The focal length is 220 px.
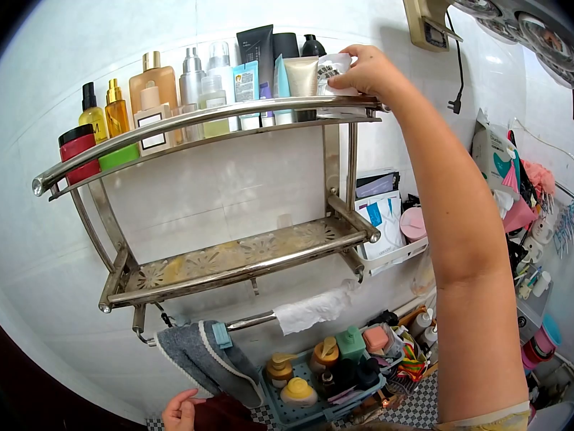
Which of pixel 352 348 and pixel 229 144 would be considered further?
pixel 352 348

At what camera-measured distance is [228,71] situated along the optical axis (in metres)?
0.266

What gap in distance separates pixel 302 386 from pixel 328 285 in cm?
29.4

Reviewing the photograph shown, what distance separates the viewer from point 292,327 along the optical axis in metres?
0.392

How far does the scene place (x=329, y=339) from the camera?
0.460 m

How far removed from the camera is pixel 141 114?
0.212 m

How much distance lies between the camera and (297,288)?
22.30 inches

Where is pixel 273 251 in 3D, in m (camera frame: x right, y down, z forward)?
(-0.024, 0.062, 0.380)

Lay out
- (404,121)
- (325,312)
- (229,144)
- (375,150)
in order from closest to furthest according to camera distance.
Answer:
(404,121), (229,144), (325,312), (375,150)

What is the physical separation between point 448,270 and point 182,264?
15.70 inches

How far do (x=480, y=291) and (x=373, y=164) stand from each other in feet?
1.267

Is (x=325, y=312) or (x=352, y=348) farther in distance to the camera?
(x=352, y=348)

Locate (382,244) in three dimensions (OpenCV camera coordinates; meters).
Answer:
(0.216, 0.064, 0.462)

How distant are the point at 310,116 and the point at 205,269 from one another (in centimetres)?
29.2

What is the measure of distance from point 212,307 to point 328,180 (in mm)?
414

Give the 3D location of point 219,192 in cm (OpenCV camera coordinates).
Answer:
(-12.1, -4.2, 38.6)

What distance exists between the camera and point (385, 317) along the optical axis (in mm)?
793

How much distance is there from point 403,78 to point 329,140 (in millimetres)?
247

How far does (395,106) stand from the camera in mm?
177

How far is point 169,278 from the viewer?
13.10 inches

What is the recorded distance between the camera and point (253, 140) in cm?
36.1

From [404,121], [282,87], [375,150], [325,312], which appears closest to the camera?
[404,121]

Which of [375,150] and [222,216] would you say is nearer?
[222,216]
